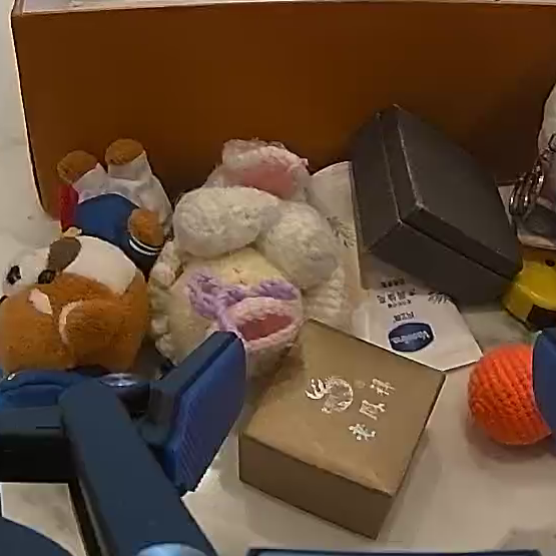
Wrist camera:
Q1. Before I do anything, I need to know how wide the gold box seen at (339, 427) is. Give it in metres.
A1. 0.062 m or so.

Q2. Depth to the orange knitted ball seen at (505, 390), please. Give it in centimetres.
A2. Maybe 29.7 cm.

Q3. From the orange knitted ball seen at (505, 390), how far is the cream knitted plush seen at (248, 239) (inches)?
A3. It comes to 4.8 in.

